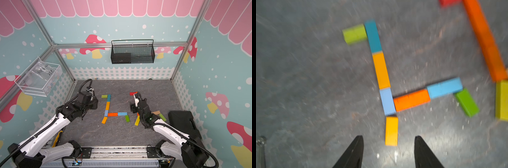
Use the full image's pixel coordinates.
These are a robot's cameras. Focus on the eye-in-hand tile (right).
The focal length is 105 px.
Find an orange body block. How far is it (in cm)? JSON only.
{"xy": [411, 100], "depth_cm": 26.2}
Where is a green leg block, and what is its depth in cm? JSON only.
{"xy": [466, 102], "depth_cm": 25.8}
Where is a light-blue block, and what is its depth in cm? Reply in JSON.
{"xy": [387, 101], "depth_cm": 26.2}
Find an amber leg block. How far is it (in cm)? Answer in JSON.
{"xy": [391, 130], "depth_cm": 25.2}
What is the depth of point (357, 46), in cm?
29.7
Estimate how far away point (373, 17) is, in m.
0.307
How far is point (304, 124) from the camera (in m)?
0.273
